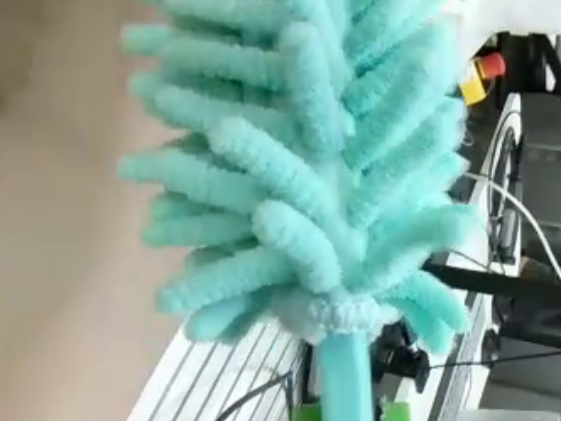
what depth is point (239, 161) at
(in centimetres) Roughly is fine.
10 centimetres
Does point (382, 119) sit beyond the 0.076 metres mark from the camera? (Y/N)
Y
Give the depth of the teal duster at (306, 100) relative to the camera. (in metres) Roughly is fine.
0.10 metres
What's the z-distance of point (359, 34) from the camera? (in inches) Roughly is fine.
4 inches
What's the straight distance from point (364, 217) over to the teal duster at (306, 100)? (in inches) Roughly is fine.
1 inch
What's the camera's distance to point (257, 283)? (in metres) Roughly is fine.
0.11 metres
